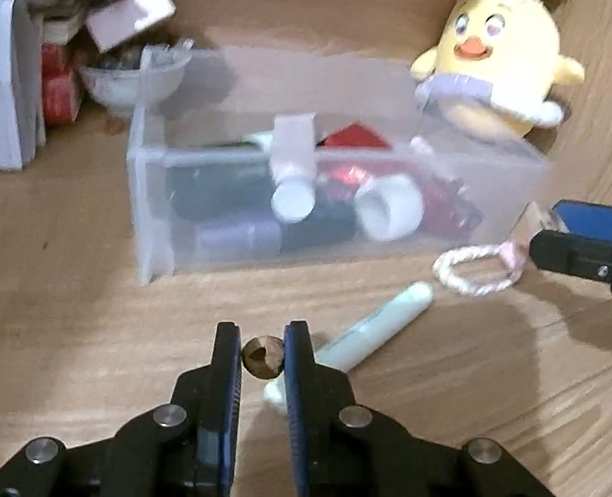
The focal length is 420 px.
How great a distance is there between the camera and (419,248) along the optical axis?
264 mm

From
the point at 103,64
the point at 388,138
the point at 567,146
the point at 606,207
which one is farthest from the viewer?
the point at 567,146

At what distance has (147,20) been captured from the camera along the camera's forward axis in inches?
11.62

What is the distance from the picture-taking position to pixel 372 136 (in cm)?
32.2

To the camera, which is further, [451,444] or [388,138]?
[388,138]

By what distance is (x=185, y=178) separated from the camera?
0.174 metres

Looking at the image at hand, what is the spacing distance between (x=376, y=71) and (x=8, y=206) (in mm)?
305

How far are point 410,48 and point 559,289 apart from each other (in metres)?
0.349

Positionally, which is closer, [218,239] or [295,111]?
[218,239]

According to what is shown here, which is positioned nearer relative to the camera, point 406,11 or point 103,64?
point 103,64

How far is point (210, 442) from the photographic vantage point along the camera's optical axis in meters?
0.071

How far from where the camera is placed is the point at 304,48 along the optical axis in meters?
0.434

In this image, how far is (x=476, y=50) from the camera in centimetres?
37.6

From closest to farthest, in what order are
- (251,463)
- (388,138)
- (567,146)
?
(251,463) < (388,138) < (567,146)

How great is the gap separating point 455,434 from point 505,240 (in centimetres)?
17.6

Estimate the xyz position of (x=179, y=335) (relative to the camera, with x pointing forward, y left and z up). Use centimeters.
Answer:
(19.0, 5.9, -4.2)

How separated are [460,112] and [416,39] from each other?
20.1cm

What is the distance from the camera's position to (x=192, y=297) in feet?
0.684

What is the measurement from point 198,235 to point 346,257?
91 mm

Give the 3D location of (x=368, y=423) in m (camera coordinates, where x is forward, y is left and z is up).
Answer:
(0.077, -0.013, -0.034)

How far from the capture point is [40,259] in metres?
0.204

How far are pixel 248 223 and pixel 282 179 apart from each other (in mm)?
30

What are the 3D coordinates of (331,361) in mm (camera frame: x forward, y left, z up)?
(179, -12, -49)
